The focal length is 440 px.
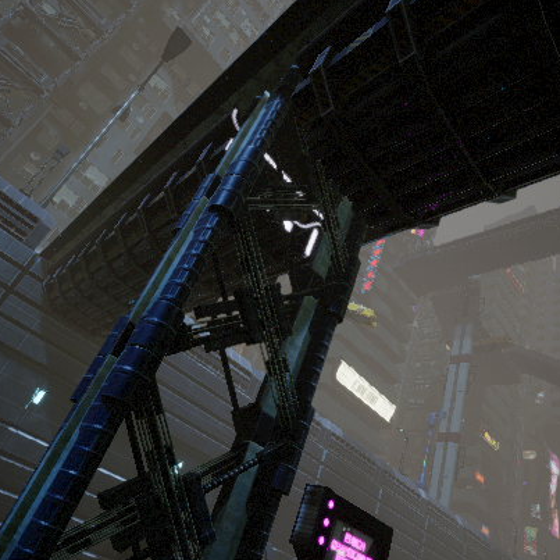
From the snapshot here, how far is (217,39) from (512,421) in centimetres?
6804

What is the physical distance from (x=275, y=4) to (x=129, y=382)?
185 feet

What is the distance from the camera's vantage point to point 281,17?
26.1 ft

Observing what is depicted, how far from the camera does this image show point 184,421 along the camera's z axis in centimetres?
1985

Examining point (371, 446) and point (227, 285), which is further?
point (371, 446)

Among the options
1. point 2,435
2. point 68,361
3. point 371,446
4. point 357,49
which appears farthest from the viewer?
point 371,446

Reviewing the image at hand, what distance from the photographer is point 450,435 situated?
41.8 m

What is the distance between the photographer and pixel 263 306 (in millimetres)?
6487

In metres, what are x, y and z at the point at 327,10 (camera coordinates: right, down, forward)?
(0.75, -4.23, 7.63)

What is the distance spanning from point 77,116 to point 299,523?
37260 millimetres

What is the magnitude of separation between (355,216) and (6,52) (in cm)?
3194

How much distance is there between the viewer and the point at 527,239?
150ft

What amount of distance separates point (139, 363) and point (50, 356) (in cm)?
1392

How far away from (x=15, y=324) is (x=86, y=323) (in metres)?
2.51

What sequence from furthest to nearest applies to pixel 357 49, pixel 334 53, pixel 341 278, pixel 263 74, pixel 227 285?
1. pixel 227 285
2. pixel 263 74
3. pixel 341 278
4. pixel 334 53
5. pixel 357 49

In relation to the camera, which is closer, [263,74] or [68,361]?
[263,74]

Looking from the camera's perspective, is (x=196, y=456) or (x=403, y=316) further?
(x=403, y=316)

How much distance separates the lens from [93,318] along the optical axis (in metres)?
16.2

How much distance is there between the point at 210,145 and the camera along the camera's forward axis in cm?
922

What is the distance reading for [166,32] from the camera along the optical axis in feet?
141

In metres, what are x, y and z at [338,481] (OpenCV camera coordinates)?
(3.49, 12.10, 25.32)

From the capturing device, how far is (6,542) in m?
4.33

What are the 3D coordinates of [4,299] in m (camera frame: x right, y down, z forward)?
(-10.25, 0.81, 16.57)
